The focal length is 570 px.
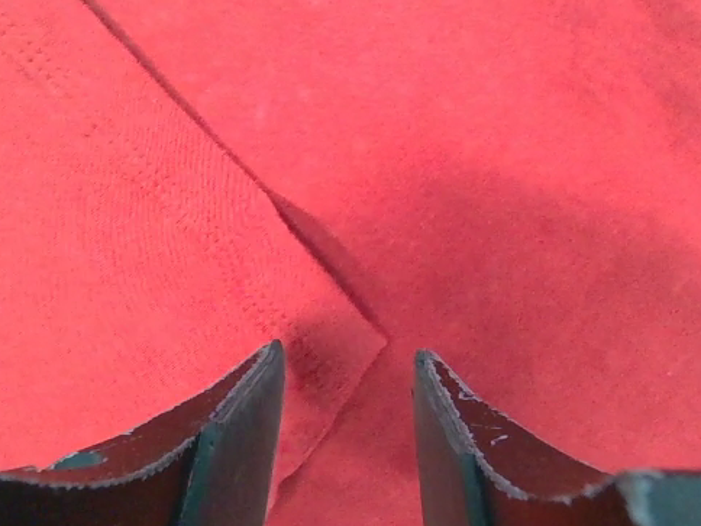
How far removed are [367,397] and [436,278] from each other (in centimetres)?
4.4

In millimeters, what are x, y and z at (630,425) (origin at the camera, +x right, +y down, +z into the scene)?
(94, 54, 182)

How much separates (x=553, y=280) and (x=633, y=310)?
0.028 meters

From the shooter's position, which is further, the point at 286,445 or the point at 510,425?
the point at 286,445

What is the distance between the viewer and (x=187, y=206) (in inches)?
6.54

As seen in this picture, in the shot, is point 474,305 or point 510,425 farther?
point 474,305

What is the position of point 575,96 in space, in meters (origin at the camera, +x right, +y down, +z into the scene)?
(0.064, -0.047, 0.161)

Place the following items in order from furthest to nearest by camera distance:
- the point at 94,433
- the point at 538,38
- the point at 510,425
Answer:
the point at 94,433 > the point at 538,38 > the point at 510,425

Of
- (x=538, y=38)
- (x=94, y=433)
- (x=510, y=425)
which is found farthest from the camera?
(x=94, y=433)

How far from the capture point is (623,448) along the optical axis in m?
0.184

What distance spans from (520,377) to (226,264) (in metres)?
0.098

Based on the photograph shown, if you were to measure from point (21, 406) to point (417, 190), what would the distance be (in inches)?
5.53

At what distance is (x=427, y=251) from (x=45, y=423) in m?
0.132

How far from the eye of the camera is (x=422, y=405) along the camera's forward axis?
12.9cm

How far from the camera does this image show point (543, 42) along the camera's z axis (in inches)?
6.21

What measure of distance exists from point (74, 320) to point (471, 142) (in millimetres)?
129

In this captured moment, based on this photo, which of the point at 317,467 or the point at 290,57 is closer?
the point at 290,57

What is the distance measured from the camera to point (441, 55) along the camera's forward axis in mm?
158

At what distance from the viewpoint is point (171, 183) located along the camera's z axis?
0.541 feet

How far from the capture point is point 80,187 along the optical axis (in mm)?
165

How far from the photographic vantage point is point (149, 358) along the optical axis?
17.6cm

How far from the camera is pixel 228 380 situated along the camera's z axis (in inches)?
4.54

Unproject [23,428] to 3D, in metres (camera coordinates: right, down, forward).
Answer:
(-0.104, 0.053, 0.180)
